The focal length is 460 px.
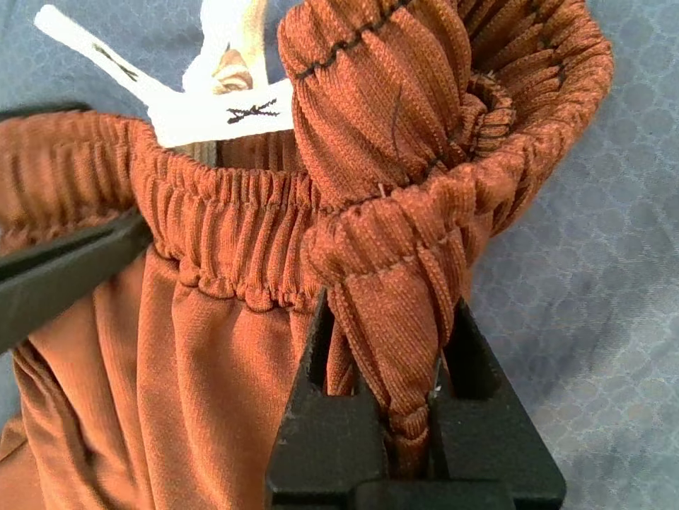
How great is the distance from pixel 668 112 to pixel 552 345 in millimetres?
67

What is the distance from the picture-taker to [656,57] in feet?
0.353

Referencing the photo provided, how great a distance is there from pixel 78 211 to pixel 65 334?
4.3 cm

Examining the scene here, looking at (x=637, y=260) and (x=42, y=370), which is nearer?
(x=637, y=260)

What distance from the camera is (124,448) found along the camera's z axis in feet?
0.525

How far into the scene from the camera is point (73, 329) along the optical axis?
0.156m

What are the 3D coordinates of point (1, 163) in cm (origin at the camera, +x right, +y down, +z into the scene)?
(-10.4, -2.8, 14.2)

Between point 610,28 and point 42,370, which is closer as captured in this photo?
point 610,28

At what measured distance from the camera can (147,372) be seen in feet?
0.483

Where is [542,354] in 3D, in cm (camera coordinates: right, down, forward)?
(5.9, 2.9, 13.1)

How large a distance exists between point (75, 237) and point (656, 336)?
0.165 m

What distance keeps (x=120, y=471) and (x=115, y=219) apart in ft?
0.290

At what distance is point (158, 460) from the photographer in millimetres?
144

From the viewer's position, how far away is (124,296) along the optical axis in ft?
0.509

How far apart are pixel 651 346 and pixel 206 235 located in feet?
0.410

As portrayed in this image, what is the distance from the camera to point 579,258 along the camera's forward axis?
12.2 centimetres

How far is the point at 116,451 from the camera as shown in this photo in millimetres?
159

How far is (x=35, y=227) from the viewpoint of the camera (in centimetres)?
14.9

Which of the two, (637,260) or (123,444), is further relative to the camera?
(123,444)

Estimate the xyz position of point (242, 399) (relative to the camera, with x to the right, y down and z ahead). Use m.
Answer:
(-0.029, 0.044, 0.138)
